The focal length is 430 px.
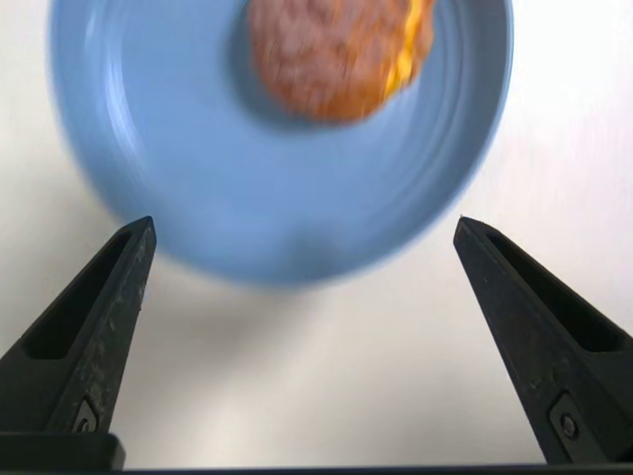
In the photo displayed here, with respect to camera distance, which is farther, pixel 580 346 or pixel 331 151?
pixel 331 151

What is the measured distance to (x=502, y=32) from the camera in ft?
0.620

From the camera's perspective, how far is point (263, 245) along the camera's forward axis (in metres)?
0.223

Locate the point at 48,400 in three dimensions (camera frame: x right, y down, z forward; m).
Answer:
(-0.042, 0.026, 0.063)

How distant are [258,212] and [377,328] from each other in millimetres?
95

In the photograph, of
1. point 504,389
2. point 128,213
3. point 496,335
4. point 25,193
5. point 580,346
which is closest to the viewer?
point 580,346

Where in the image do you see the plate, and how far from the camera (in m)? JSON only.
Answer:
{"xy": [195, 197], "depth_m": 0.215}

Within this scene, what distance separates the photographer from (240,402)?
260mm

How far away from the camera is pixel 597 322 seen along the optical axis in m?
0.091

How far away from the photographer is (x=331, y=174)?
220 mm

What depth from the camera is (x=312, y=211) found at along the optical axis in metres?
0.224

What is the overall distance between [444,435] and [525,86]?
0.200 meters

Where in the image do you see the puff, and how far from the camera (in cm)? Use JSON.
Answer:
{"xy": [333, 59], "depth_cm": 16.0}

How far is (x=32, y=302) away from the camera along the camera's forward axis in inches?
9.58

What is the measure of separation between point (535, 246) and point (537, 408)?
0.509 ft

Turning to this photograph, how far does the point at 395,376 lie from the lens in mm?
255

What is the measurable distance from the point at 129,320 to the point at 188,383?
176mm

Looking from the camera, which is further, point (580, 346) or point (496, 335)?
point (496, 335)

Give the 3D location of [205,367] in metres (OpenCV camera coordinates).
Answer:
(-0.068, 0.080, 0.254)
